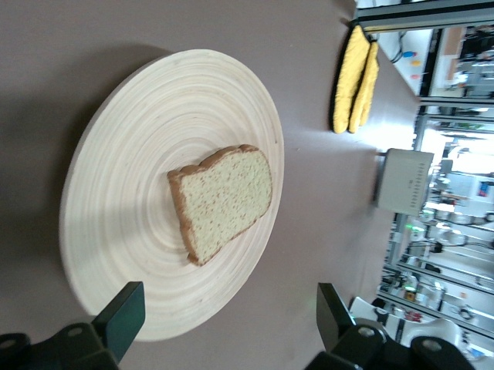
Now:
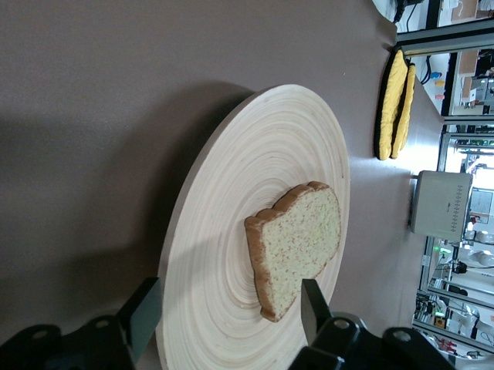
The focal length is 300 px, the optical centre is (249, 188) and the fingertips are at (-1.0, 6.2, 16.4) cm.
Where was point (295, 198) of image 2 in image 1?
[219, 157]
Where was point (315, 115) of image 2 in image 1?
[240, 81]
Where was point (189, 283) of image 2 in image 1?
[101, 220]
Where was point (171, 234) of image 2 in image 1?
[71, 172]
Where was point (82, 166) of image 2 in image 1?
out of view
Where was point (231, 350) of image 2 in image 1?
[154, 285]
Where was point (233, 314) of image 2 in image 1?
[156, 256]
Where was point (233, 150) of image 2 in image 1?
[144, 106]
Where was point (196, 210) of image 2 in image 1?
[102, 155]
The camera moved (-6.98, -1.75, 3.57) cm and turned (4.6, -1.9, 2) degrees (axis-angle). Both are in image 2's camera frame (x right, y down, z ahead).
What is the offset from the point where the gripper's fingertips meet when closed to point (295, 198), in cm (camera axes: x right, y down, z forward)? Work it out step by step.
In image 1: (219, 157)
Lens distortion: small
With the camera's turn undone = (219, 157) rotated by (-4.6, 1.9, -2) degrees = (229, 182)
Shift in x = 229 - 295 = -66 px
Pixels from centre = 229 - 249 = -20 px
Depth = (focal length * move right - pixels from centre * move ahead) / shift = (300 * (-6.98) - (-20) * 3.57) / (-66) = (-2094 - (-71.4)) / (-66) = -2022.6 / (-66) = 30.6 cm
Right of the camera = (x - centre x) * depth / focal length = (295 - 249) * 30.6 / 300 = 4.7 cm
Down from the camera = (y - centre y) * depth / focal length = (198 - 188) * 30.6 / 300 = 1.0 cm
From the fingertips = (right, down, depth) - fingertips = (4.7, 1.0, 30.6) - (-1.0, 6.2, 16.4) = (5.7, -5.2, 14.2) cm
Between the fingers? no
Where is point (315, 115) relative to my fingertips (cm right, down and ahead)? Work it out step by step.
In image 1: (240, 81)
Lens distortion: small
With the camera's turn undone = (240, 81) rotated by (-4.6, 1.9, -2) degrees = (247, 108)
Shift in x = 247 - 315 = -68 px
Pixels from centre = 247 - 249 = -2 px
Depth = (focal length * move right - pixels from centre * move ahead) / shift = (300 * (-6.98) - (-2) * 3.57) / (-68) = (-2094 - (-7.14)) / (-68) = -2086.86 / (-68) = 30.7 cm
Right of the camera = (x - centre x) * depth / focal length = (315 - 249) * 30.7 / 300 = 6.8 cm
Down from the camera = (y - centre y) * depth / focal length = (115 - 188) * 30.7 / 300 = -7.5 cm
From the fingertips = (right, down, depth) - fingertips = (6.8, -7.5, 30.7) - (-1.0, 6.2, 16.4) = (7.8, -13.7, 14.3) cm
Between the fingers? no
